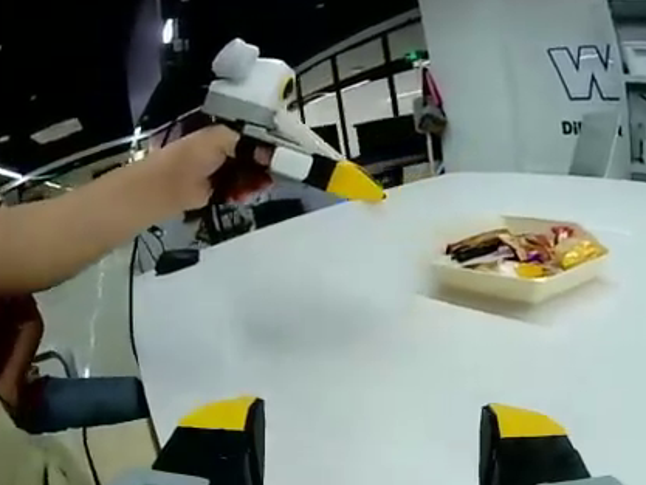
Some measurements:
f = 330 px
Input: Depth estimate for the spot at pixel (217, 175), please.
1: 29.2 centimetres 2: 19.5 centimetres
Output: 1
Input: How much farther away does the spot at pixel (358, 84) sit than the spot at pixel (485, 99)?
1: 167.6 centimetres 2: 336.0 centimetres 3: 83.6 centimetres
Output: 1
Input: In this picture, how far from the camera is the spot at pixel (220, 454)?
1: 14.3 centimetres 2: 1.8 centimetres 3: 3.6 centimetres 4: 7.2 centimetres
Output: 4
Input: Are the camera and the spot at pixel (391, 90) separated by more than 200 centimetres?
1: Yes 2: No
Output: 1
